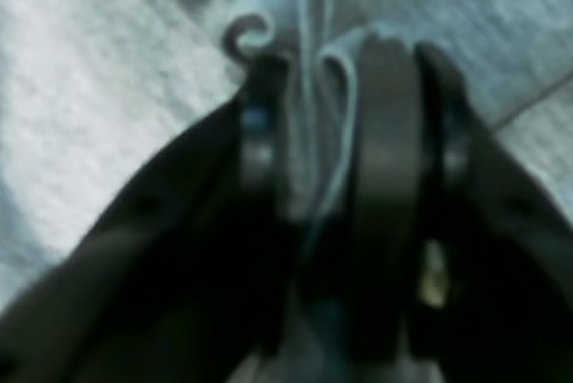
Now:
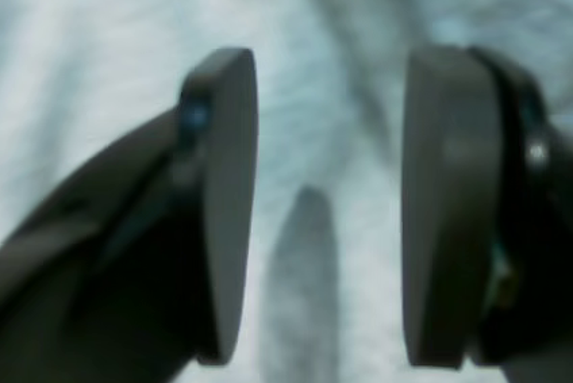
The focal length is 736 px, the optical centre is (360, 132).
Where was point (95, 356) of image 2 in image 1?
on the gripper
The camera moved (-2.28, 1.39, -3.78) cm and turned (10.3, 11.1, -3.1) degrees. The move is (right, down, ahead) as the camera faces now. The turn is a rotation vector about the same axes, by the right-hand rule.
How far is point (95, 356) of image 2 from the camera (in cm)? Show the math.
Same point in image 1: it moves with the camera, so can't triangulate
Estimated depth ≈ 7.7 cm
